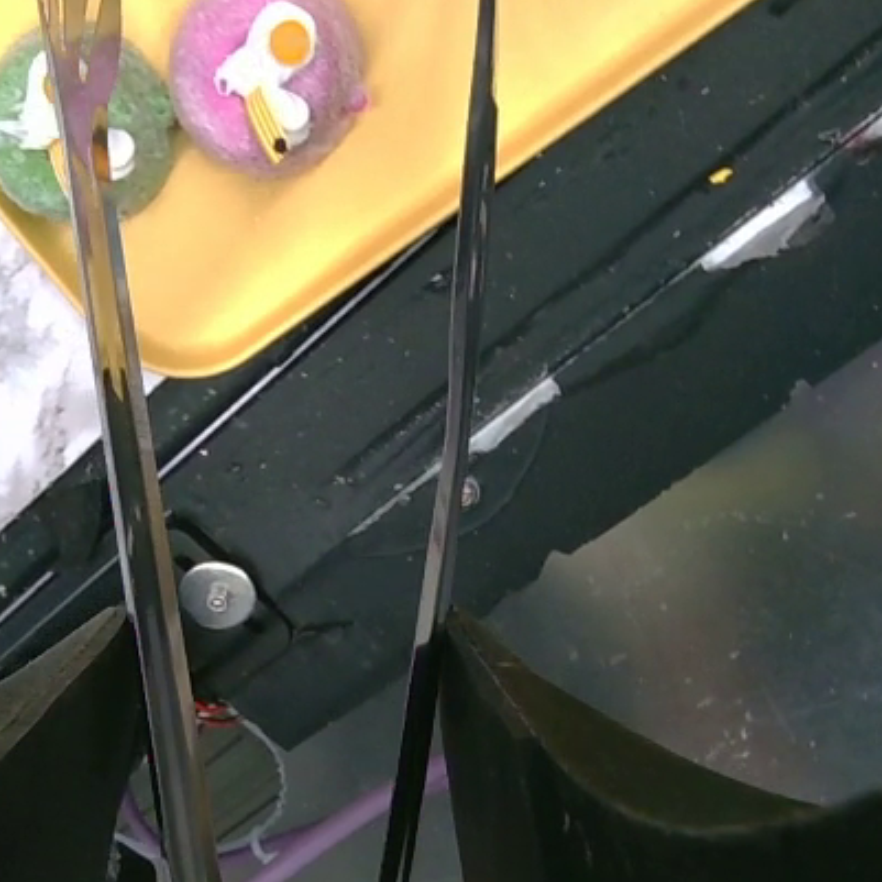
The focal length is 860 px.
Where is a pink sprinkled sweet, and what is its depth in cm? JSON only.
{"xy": [234, 18], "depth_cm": 22.0}
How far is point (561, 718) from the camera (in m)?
0.094
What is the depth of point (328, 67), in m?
0.228
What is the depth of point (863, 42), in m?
0.247
